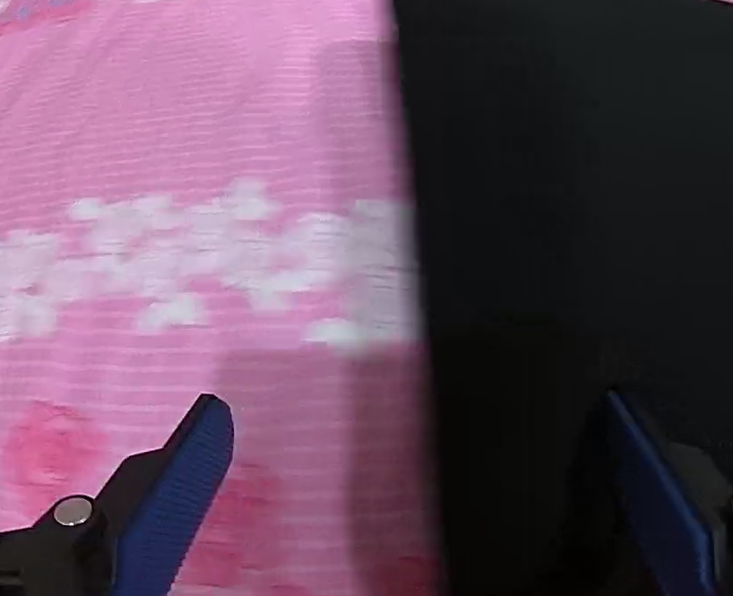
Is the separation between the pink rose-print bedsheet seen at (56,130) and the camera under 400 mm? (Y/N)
Y
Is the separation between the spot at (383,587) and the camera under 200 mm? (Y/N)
Y
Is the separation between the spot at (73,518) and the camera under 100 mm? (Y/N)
Y
